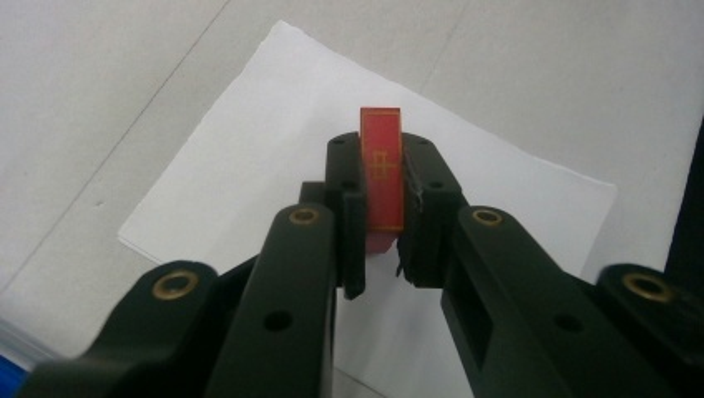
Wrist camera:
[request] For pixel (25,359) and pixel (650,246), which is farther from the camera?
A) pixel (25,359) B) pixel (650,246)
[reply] B) pixel (650,246)
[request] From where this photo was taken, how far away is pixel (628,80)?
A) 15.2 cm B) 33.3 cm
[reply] A) 15.2 cm
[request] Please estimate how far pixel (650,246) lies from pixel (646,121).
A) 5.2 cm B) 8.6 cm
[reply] A) 5.2 cm
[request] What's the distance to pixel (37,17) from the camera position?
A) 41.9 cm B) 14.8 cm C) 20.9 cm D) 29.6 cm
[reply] B) 14.8 cm
